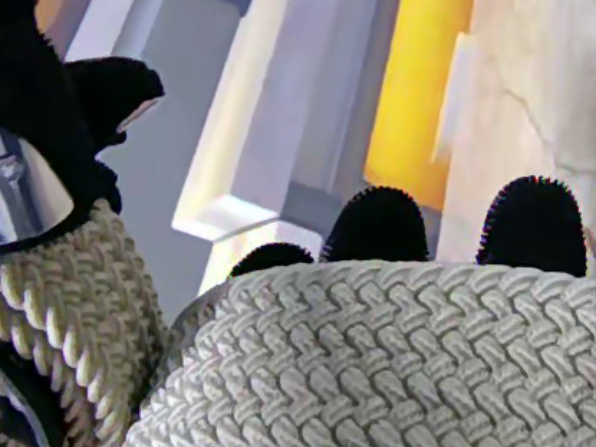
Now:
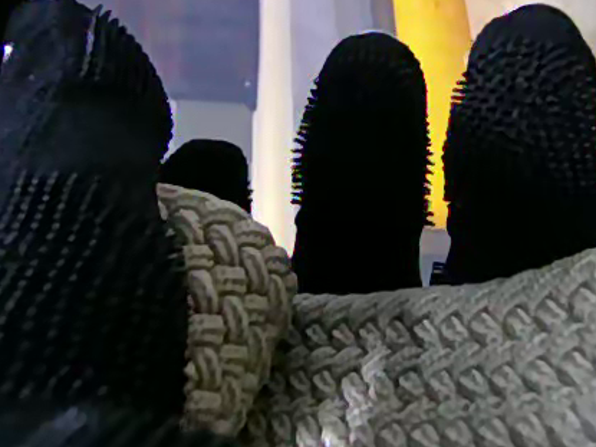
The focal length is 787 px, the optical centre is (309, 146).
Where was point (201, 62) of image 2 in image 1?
out of view
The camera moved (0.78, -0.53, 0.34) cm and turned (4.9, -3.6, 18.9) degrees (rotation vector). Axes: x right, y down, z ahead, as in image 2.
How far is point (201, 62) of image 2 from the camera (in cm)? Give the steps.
Same point in image 1: out of view, so can't triangulate
Depth by eye ≈ 59.6 cm
